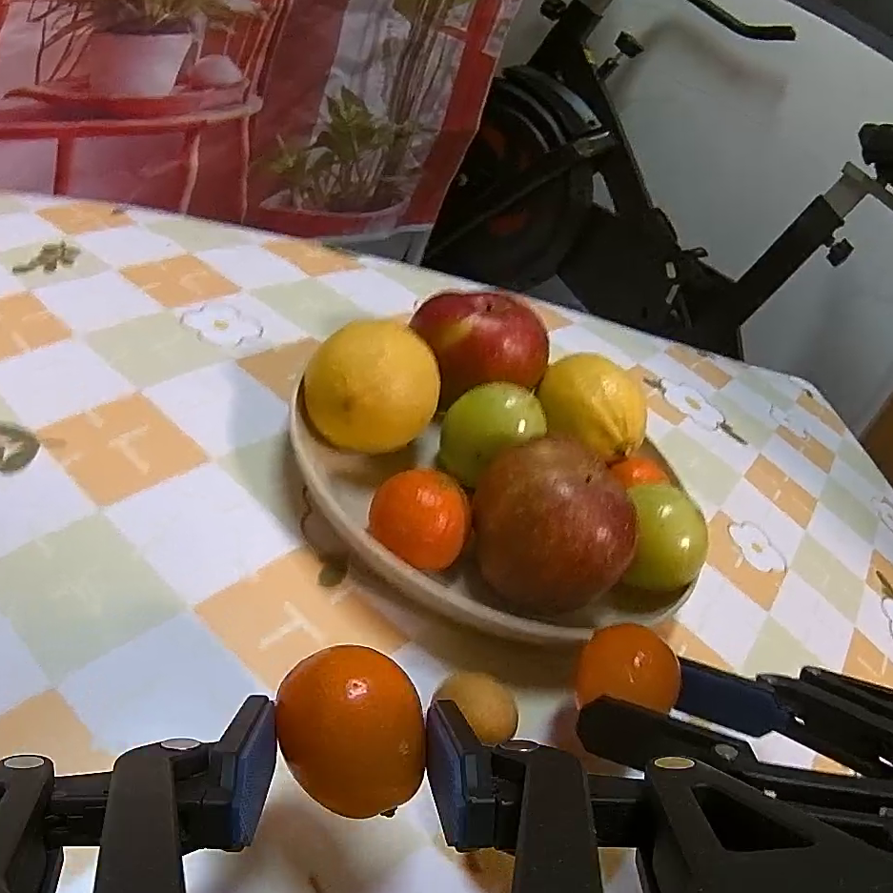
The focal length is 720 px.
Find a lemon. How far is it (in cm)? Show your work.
Position in the image: (374, 381)
Endpoints: (303, 386), (439, 386)
Span in pixels = 439 - 303 = 136 px
Physical span ≈ 5.6 cm
Distance from the camera = focal length · physical span / span in pixels = 720 · 5.6 / 136 = 29.6 cm
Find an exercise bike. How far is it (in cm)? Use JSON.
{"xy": [522, 217], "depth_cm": 126.5}
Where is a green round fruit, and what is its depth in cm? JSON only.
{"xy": [671, 523], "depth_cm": 26.7}
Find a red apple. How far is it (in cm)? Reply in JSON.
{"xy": [485, 338], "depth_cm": 31.1}
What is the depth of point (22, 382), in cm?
29.2
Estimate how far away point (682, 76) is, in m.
1.14
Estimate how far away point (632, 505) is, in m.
0.25
